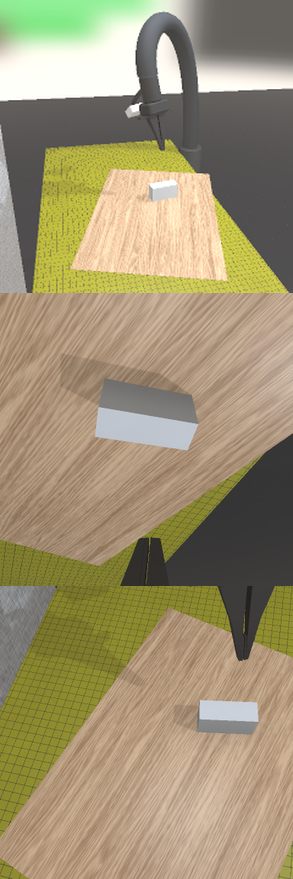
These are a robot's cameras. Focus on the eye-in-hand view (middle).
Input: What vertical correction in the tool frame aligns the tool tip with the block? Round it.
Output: 3 cm up
